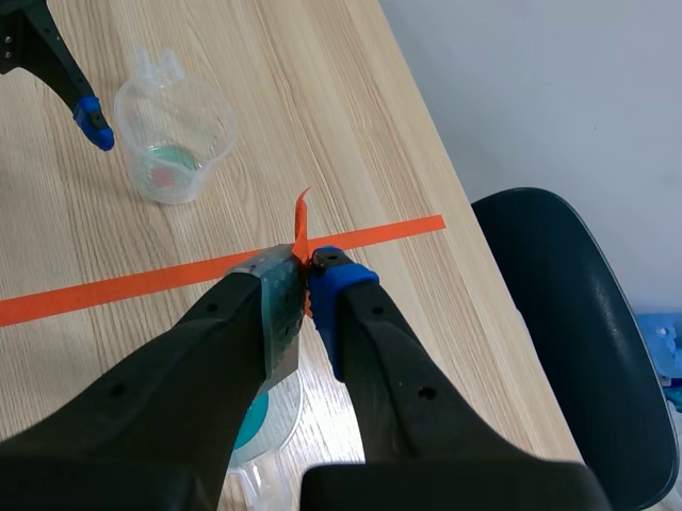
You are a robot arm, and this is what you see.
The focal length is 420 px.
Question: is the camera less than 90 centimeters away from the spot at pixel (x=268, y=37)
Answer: yes

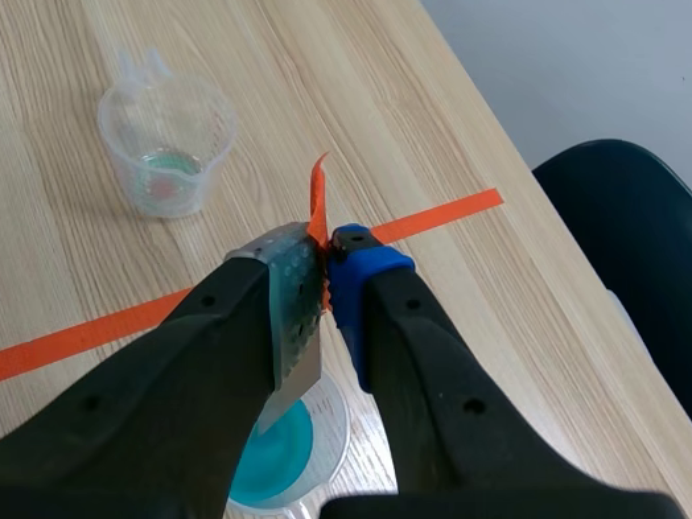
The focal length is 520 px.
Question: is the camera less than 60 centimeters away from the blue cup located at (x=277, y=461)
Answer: yes

